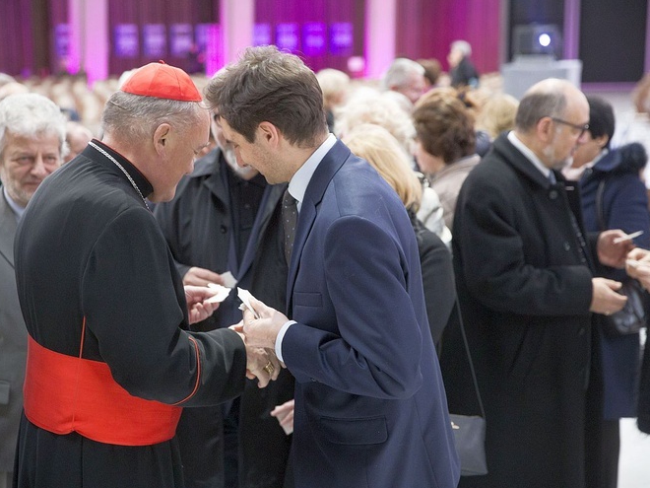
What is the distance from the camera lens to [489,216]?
289 cm

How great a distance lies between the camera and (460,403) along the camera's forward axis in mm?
2744

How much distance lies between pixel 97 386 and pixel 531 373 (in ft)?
5.53

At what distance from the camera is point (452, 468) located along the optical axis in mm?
1945

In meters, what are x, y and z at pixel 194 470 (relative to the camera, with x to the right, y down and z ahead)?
(-0.39, 0.68, 2.64)

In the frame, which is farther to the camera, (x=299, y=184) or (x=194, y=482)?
(x=194, y=482)

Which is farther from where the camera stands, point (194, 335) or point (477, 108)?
point (477, 108)

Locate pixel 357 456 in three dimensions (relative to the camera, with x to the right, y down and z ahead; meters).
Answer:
(0.07, 0.44, 1.81)

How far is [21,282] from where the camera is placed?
6.02 ft

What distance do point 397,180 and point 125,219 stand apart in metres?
1.05

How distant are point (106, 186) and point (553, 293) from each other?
64.8 inches

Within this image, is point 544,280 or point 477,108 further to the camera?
point 477,108

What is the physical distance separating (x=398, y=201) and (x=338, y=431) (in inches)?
19.4

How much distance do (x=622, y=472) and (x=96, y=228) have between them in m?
3.26

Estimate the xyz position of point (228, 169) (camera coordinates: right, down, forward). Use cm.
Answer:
(-32, -25, 293)

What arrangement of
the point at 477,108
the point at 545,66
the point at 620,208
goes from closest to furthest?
1. the point at 620,208
2. the point at 477,108
3. the point at 545,66

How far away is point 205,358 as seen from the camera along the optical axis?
1838mm

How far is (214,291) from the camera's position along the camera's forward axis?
7.41ft

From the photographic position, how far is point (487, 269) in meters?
2.91

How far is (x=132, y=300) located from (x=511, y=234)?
1568mm

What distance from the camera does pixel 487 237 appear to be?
291cm

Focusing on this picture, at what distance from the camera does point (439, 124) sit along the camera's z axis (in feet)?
12.2

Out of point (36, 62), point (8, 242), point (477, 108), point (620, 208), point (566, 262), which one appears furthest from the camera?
point (36, 62)
